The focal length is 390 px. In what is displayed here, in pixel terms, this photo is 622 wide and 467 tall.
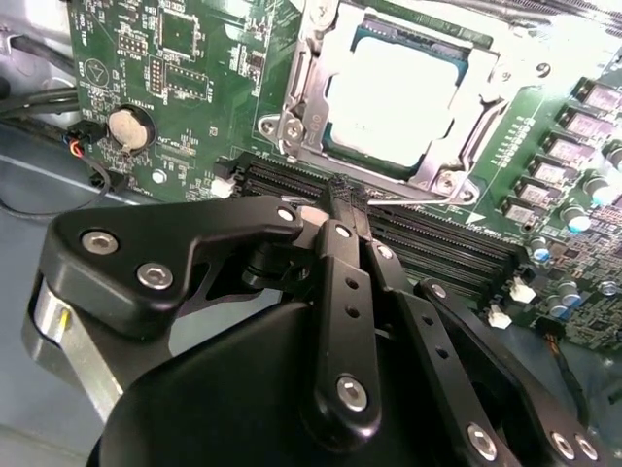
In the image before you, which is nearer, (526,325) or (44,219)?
(44,219)

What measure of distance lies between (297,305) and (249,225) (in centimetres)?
2.6

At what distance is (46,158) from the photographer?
21.8cm

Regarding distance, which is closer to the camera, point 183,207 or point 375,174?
point 183,207

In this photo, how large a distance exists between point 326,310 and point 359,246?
5.1 cm

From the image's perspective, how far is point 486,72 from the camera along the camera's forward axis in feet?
0.451

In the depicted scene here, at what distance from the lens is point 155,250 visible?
7.7 centimetres

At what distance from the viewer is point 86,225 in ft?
0.241

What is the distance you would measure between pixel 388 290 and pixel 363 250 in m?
0.023

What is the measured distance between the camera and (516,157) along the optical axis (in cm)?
15.7

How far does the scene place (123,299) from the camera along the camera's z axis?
65mm

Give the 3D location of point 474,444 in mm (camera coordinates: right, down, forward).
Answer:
(27, 35, 63)

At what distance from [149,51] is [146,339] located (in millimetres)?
142

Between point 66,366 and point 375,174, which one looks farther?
point 375,174

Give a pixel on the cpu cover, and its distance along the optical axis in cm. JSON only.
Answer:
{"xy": [302, 108], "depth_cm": 16.0}

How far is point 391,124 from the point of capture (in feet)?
0.502

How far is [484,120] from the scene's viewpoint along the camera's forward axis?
14.5 cm

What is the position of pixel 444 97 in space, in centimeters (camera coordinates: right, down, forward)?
(5.1, -5.0, 14.4)
